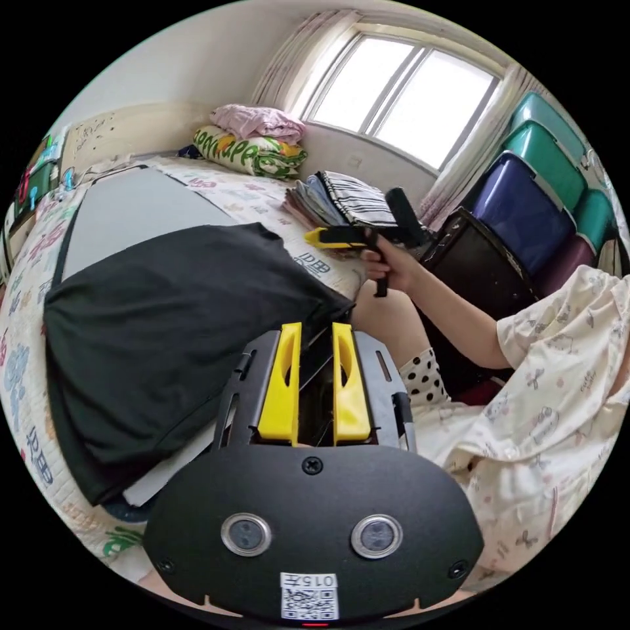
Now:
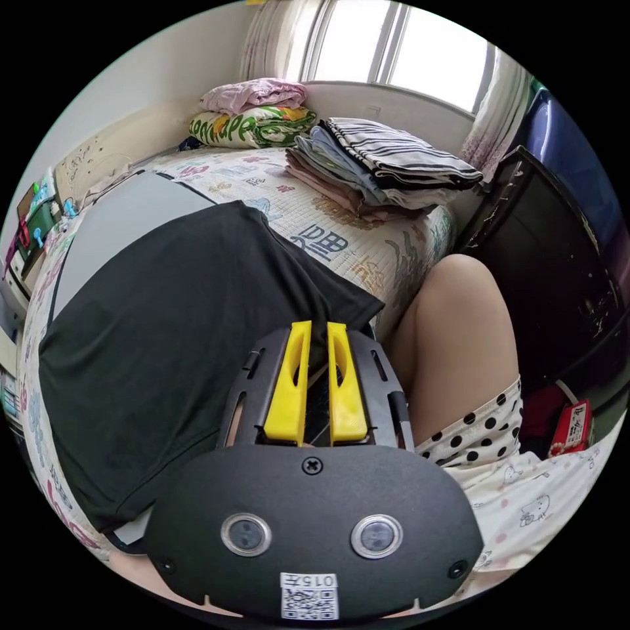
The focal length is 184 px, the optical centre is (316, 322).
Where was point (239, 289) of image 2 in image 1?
[274, 282]
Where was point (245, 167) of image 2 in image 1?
[249, 194]
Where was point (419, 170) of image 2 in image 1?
[381, 226]
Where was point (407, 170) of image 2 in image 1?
[373, 225]
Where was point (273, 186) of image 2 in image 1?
[275, 217]
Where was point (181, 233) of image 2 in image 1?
[225, 237]
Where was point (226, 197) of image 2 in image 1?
[241, 218]
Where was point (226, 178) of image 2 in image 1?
[236, 200]
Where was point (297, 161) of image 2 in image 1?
[294, 201]
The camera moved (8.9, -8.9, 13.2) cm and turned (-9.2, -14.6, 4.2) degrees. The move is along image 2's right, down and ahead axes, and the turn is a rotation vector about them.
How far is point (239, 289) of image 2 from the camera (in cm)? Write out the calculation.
Match in image 1: (274, 282)
Lens distortion: small
With the camera's turn undone = (274, 282) rotated by (9.2, 14.6, -4.2) degrees = (317, 253)
Disparity in x = 317 − 239 = 78 px
Pixels from centre = 317 − 316 = 1 px
Depth = (focal length × move right − pixels from centre × move ahead) / disparity = (184 × 8.9 − 1 × 13.2) / 78 = (1637.6 − 13.2) / 78 = 1624.4 / 78 = 20.8 cm
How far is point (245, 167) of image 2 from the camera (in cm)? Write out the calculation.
Match in image 1: (249, 194)
Lens distortion: too large to triangulate
Depth ≈ 52.6 cm
